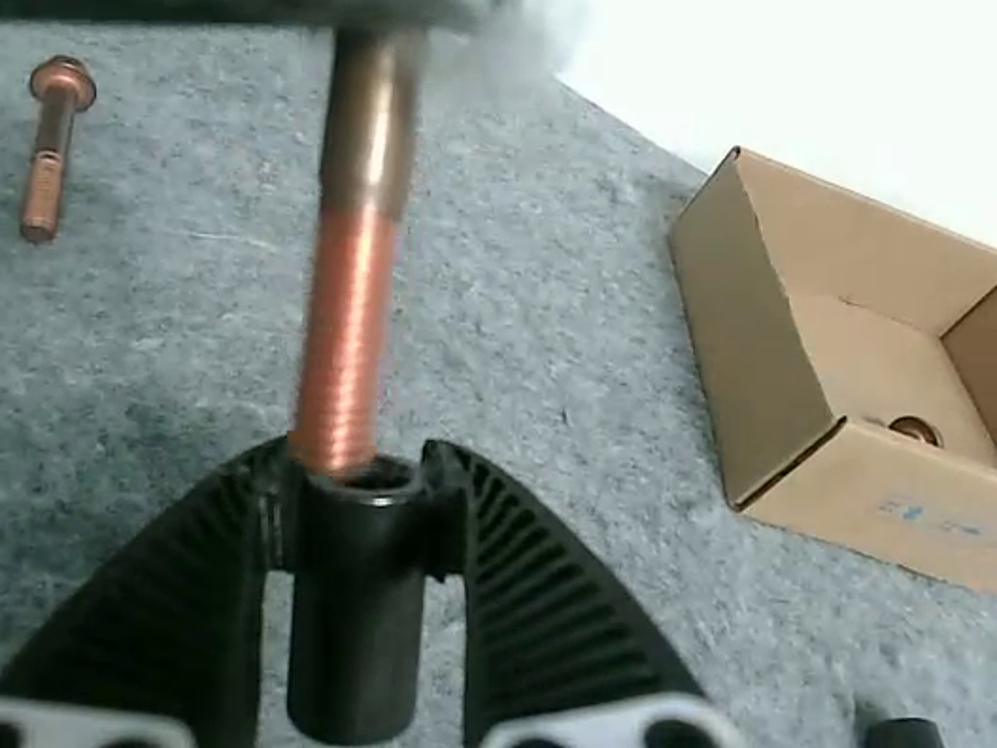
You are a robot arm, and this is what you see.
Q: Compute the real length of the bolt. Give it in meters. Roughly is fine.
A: 0.06 m
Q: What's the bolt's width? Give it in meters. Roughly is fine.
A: 0.01 m
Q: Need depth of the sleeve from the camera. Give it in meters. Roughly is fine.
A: 0.11 m
